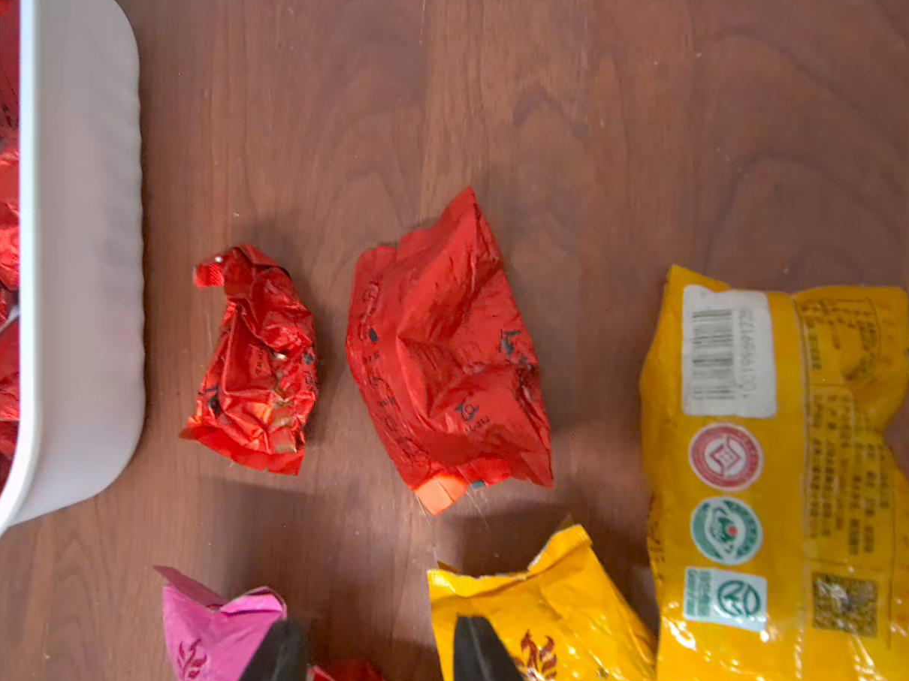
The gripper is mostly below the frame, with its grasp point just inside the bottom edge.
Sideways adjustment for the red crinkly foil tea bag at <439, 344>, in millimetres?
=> That's 19 millimetres right.
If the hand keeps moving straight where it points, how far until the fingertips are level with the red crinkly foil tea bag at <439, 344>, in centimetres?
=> Still 11.7 centimetres.
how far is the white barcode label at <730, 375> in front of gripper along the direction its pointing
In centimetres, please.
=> About 7.8 centimetres.
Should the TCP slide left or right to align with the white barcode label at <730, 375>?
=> Right, I think.
